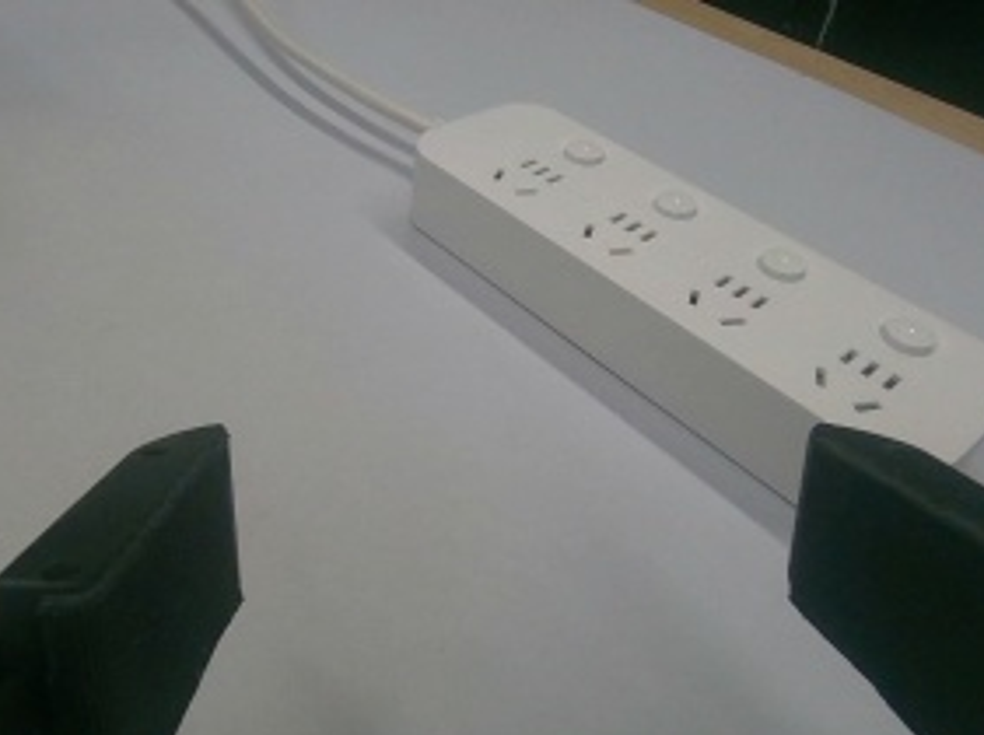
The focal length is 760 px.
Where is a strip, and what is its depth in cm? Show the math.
Location: (712, 299)
Edges: (419, 165), (956, 459)
Size in pixels = √((956 - 419)² + (459 - 165)²) = 612 px
Real size ≈ 18.6 cm
Depth = focal length × real size / size in pixels = 760 × 18.6 / 612 = 23.1 cm
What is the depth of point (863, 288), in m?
0.23
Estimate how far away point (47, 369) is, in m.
0.23
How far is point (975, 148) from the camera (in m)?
0.40
